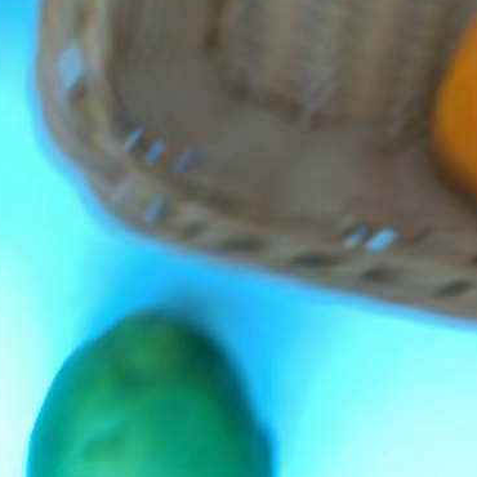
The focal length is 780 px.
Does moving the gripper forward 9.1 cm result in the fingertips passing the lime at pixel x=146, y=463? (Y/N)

Y

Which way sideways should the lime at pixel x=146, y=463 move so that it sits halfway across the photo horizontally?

Right

